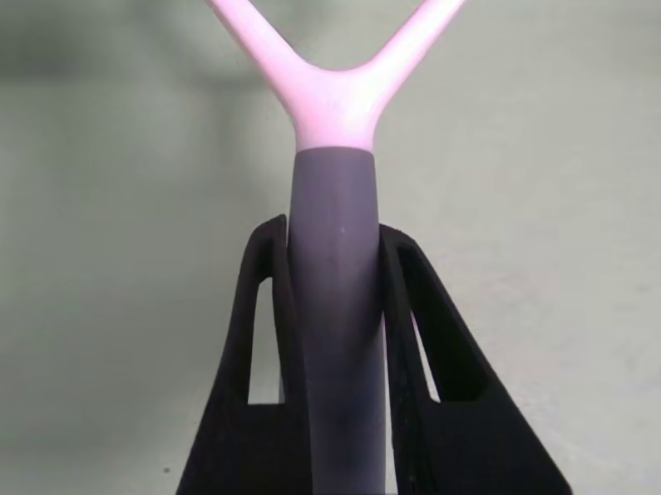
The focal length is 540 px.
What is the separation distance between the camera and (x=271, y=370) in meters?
0.186

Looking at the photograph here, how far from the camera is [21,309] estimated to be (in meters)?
0.176

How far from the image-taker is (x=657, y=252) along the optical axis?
20.5 centimetres

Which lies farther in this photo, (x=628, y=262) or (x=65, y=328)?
(x=628, y=262)

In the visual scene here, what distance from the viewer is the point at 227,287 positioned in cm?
18.5

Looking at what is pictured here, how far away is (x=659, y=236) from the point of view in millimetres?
206

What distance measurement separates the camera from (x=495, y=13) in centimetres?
20.7

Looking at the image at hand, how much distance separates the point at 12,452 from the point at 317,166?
0.470ft

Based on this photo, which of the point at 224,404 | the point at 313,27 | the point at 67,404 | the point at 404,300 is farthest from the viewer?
the point at 313,27

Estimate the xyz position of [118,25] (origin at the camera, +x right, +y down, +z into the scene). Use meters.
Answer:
(-0.076, -0.080, 0.187)

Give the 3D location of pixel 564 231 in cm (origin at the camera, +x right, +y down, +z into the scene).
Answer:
(8.5, -0.6, 20.2)

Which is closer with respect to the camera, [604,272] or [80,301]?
[80,301]

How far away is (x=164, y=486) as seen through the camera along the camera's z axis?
6.95 inches

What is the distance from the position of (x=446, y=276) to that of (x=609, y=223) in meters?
0.065

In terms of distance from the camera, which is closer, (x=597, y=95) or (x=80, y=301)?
(x=80, y=301)

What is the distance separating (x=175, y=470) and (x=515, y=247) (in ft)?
0.471

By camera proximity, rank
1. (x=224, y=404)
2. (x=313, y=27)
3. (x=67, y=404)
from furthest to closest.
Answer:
1. (x=313, y=27)
2. (x=67, y=404)
3. (x=224, y=404)

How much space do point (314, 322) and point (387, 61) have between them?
0.069 metres

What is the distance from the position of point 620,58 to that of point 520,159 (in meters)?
0.057

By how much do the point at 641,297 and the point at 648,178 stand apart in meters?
0.045

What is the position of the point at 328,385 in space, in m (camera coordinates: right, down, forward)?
(-0.001, 0.031, 0.120)

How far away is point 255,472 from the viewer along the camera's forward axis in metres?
0.075

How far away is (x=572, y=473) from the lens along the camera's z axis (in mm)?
194
